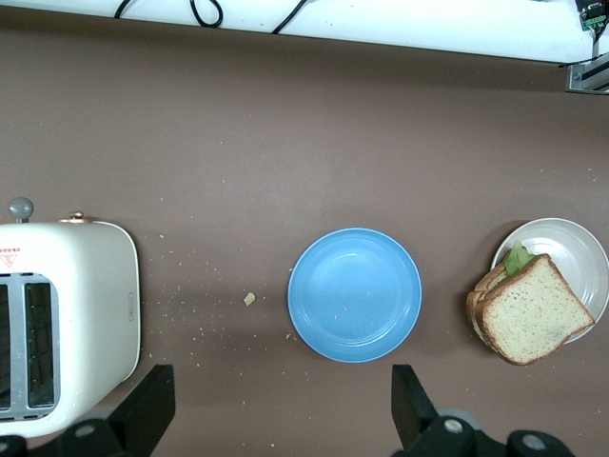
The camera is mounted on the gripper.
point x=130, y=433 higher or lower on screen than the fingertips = lower
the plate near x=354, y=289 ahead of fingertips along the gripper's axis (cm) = 38.6
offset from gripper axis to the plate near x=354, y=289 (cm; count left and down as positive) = -8.0, 5.8
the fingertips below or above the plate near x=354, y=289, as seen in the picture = below
